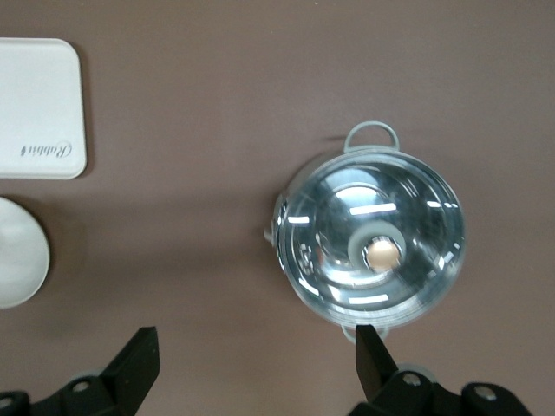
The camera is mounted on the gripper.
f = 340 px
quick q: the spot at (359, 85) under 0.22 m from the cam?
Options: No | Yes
No

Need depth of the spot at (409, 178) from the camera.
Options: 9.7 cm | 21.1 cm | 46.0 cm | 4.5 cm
46.0 cm

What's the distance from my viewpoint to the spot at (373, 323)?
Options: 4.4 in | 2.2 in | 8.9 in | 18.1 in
18.1 in

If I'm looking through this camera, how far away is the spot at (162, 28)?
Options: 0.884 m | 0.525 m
0.525 m

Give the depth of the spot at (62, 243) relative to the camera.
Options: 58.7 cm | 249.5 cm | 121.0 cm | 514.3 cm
58.7 cm

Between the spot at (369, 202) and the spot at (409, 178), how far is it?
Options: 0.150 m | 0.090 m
0.090 m

